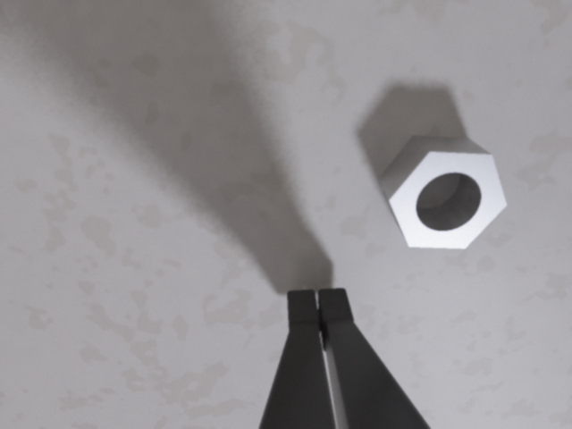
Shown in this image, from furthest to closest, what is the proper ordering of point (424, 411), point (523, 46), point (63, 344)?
point (424, 411) → point (63, 344) → point (523, 46)

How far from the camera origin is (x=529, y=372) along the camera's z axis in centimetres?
15.2

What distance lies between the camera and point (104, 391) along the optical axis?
150mm

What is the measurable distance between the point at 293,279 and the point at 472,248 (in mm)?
54

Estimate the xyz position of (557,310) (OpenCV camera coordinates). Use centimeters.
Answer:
(8.9, 3.1, 13.9)

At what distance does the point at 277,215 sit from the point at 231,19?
0.169 feet

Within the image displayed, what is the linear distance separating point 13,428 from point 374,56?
0.584ft

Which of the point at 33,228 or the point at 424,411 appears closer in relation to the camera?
the point at 33,228

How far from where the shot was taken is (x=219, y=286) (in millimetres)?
130

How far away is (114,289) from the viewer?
130mm

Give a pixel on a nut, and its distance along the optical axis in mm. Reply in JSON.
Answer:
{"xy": [459, 207], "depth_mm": 113}

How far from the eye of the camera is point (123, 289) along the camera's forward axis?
130 mm

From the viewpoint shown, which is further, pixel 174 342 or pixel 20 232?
pixel 174 342

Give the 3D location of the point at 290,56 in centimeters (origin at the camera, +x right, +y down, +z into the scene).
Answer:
(0.1, -3.7, 10.1)

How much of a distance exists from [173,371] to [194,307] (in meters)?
0.029

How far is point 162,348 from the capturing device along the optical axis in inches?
5.56

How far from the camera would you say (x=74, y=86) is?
102 millimetres

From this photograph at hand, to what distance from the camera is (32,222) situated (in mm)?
119
